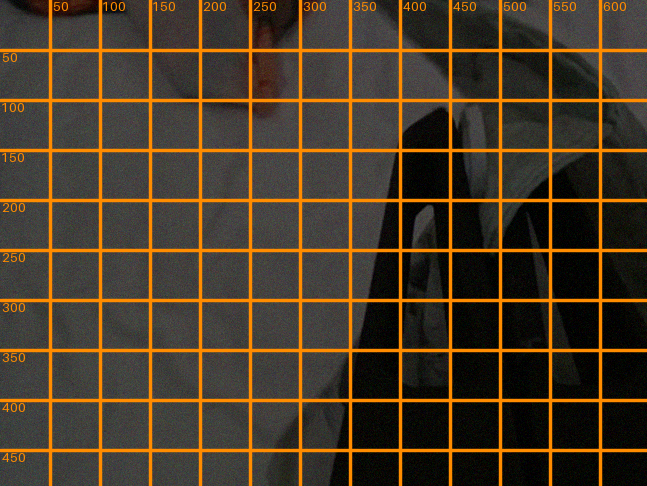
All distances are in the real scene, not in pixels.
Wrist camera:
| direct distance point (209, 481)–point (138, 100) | 32 centimeters |
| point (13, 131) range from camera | 70 centimeters |
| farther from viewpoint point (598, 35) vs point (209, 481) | point (598, 35) |
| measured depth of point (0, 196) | 67 centimeters |
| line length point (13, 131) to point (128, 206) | 14 centimeters |
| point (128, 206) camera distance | 64 centimeters |
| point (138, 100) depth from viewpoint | 69 centimeters |
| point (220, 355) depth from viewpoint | 57 centimeters |
